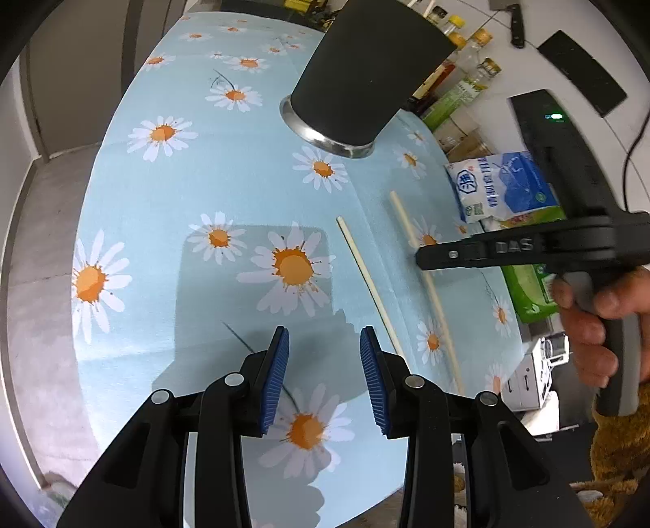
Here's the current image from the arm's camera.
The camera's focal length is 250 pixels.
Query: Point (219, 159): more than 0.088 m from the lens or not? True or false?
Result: true
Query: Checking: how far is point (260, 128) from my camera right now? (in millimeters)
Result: Approximately 201 mm.
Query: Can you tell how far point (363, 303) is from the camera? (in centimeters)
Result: About 17.9 cm.
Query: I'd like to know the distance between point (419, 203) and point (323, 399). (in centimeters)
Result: I get 22.8 cm.
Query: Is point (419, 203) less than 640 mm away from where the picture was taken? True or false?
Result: true
